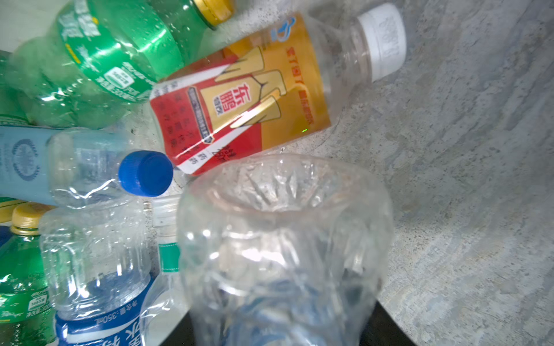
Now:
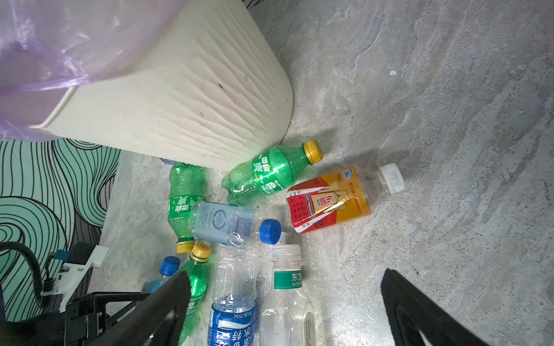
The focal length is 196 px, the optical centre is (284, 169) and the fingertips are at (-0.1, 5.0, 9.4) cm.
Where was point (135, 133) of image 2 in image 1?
out of view
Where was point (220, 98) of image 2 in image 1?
out of view
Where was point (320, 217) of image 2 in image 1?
[226, 139]
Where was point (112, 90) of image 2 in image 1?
out of view
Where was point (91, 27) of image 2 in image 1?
out of view
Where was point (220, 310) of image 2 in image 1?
[67, 319]
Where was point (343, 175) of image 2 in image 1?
[274, 32]
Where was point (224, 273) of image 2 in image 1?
[58, 260]
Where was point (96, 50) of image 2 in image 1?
out of view
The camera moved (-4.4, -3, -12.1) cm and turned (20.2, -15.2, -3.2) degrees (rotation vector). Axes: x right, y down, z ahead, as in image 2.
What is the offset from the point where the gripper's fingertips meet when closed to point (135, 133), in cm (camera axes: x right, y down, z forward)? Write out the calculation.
Match in image 1: out of view, so can't triangulate
Estimated depth ≈ 18.7 cm
Right of the camera ≈ -14.3 cm
Down from the camera ≈ -3.3 cm
From the fingertips = (right, down, depth) - fingertips = (-14.3, -3.3, 18.7) - (-0.1, 5.0, 9.4) = (-14.2, -8.3, 9.3) cm
Between the fingers? no
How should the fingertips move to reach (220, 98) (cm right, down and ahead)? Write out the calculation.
Match in image 1: out of view, so can't triangulate
Estimated depth ≈ 20.9 cm
Right of the camera ≈ -6.8 cm
Down from the camera ≈ -7.2 cm
From the fingertips = (right, down, depth) - fingertips = (-6.8, -7.2, 20.9) - (-0.1, 5.0, 9.4) = (-6.7, -12.2, 11.5) cm
Between the fingers? no
